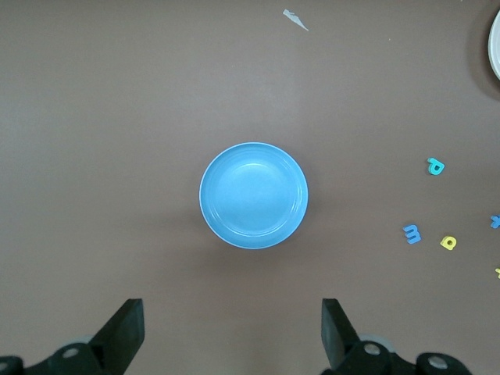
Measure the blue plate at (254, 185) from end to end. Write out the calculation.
Real size ≈ 19.6 cm
Endpoints: (215, 233), (291, 158)
Size in the image = sqrt((291 - 215)^2 + (233 - 158)^2) = 107 px
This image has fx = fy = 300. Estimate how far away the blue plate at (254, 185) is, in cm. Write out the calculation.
Distance from the camera = focal length * real size / size in the image = 300 * 19.6 / 107 = 55.0 cm
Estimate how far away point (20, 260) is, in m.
0.586
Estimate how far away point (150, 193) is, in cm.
57.1
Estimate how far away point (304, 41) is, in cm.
53.4
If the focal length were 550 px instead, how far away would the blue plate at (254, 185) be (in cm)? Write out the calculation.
Distance from the camera = focal length * real size / size in the image = 550 * 19.6 / 107 = 100.7 cm
